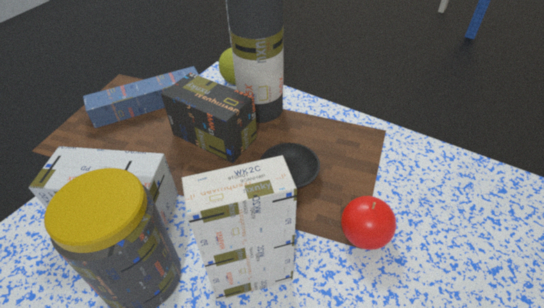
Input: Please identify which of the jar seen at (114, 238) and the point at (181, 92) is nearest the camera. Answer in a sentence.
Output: Of the jar seen at (114, 238) and the point at (181, 92), the camera is closer to the jar seen at (114, 238).
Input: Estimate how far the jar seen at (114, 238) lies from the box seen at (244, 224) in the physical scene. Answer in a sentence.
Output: The Euclidean distance from the box seen at (244, 224) to the jar seen at (114, 238) measures 103 millimeters.
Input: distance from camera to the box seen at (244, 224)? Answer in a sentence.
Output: The box seen at (244, 224) appears at a camera distance of 294 millimeters.
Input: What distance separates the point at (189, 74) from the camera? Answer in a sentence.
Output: The scene depth at the point at (189, 74) is 541 millimeters.
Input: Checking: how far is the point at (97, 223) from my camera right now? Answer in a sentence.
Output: From the viewpoint of this photo, the point at (97, 223) is 285 millimeters away.
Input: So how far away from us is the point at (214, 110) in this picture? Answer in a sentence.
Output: The camera's distance to the point at (214, 110) comes out to 480 millimeters.
